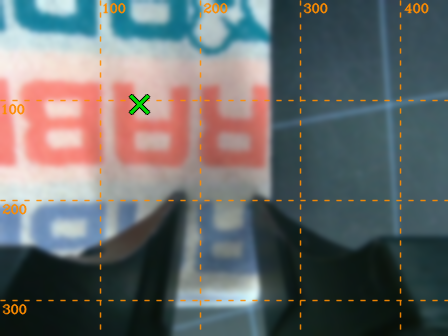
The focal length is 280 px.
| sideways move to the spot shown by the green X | Left: 3.8 cm. |
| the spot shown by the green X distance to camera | 13.5 cm. |
